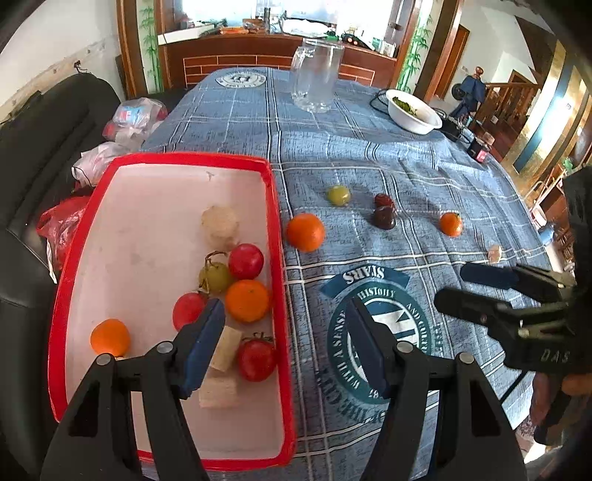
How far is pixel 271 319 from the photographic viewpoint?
17.6 centimetres

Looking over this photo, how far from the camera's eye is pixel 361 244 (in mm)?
237

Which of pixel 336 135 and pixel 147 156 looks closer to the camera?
pixel 147 156

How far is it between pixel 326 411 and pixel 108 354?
158mm

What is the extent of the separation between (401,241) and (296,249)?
5.08 inches

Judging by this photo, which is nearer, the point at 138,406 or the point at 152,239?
the point at 138,406

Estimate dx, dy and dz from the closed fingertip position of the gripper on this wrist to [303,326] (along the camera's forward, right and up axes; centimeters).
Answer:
(5.4, 1.6, -3.7)

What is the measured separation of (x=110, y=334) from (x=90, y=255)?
10.1 centimetres

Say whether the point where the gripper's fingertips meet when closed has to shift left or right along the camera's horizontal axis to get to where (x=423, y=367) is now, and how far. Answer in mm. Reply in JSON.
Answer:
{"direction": "right", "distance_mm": 49}

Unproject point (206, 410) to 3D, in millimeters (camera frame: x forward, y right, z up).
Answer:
(133, -60, -129)

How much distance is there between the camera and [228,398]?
0.128 meters

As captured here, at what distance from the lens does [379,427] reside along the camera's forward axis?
0.136 metres

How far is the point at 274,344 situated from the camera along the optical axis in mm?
160

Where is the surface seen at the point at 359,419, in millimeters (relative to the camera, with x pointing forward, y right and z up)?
(139, 62, -146)

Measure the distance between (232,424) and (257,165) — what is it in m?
0.262

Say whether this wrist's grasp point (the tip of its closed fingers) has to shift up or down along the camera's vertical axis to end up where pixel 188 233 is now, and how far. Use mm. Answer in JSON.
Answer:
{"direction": "up", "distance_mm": 44}

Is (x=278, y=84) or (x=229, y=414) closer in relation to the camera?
(x=229, y=414)

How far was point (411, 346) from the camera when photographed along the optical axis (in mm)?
72

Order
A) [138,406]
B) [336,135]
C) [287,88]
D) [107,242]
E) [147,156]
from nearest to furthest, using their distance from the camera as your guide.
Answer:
1. [138,406]
2. [107,242]
3. [147,156]
4. [336,135]
5. [287,88]

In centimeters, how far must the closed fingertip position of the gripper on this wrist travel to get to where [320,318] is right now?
7.3

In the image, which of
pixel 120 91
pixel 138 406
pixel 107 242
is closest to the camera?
pixel 138 406

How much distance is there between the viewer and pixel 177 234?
0.690ft

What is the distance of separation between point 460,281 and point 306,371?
221mm

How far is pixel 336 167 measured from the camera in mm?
298

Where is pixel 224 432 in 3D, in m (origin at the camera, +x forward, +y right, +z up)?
(0.125, -0.046, -0.145)

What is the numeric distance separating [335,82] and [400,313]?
16.41 inches

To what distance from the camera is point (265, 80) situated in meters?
0.462
